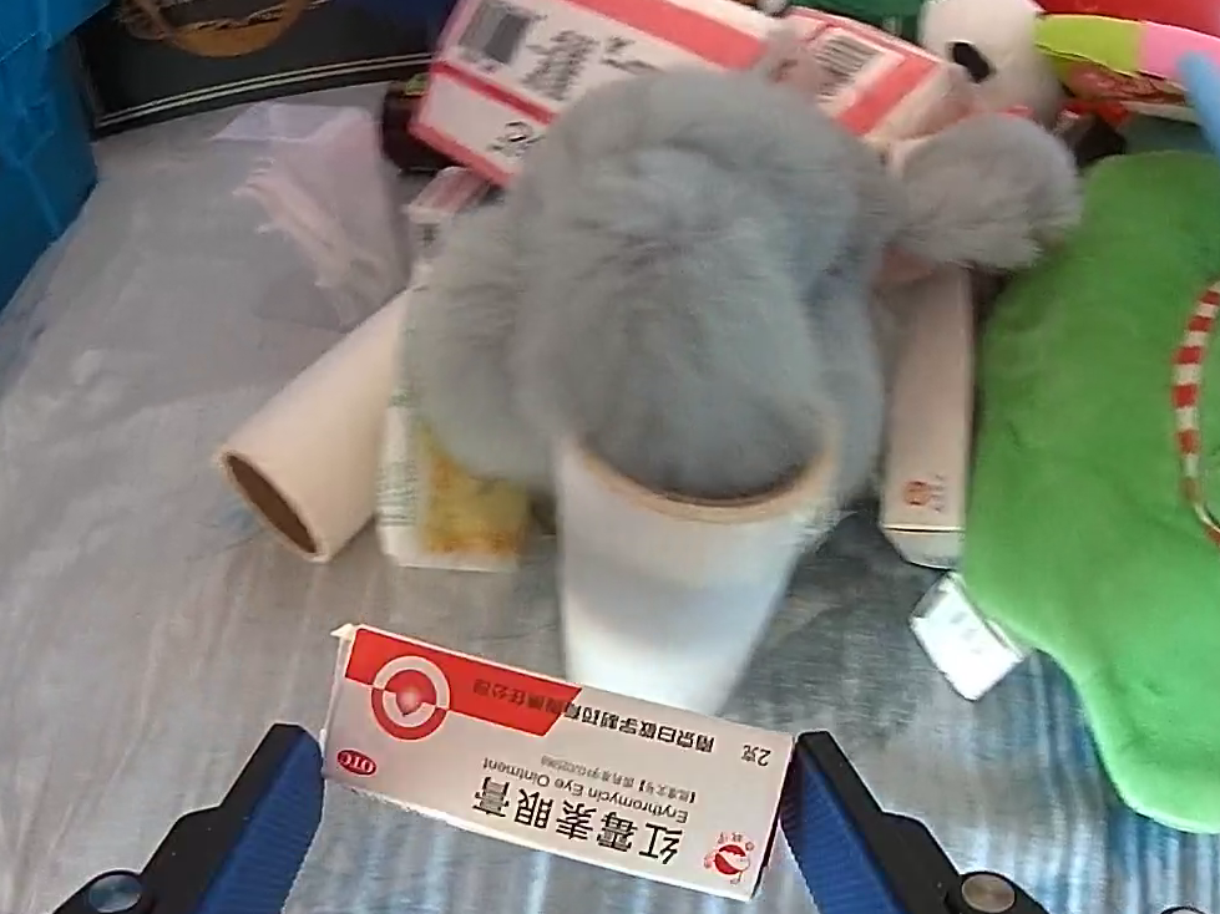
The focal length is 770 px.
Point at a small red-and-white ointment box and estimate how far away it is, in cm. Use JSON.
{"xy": [646, 788], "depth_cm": 10.4}
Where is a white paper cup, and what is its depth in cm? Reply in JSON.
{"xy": [667, 587], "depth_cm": 12.7}
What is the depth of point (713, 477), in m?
0.112
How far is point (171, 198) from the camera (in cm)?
34.9
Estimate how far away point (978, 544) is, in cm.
17.5
